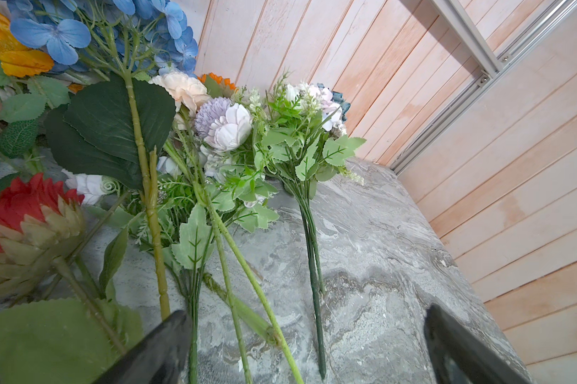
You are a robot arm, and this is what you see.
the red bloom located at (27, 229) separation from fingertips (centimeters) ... 19.5
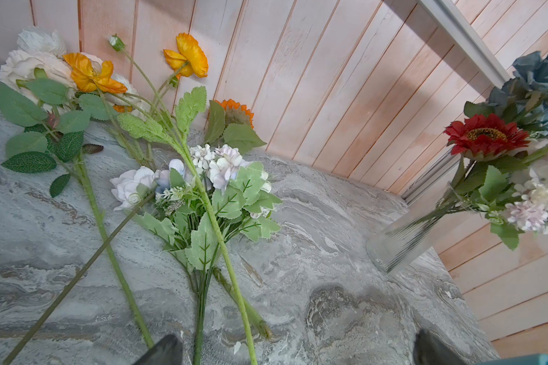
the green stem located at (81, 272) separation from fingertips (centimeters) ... 24.2
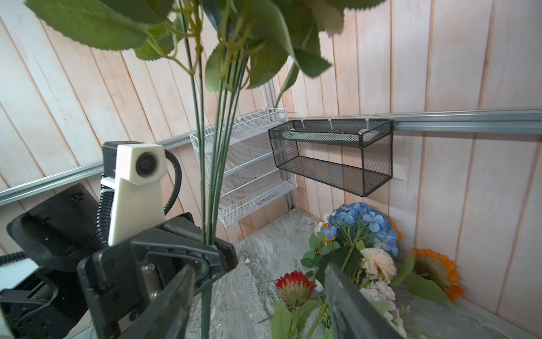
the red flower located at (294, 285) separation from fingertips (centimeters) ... 43.9
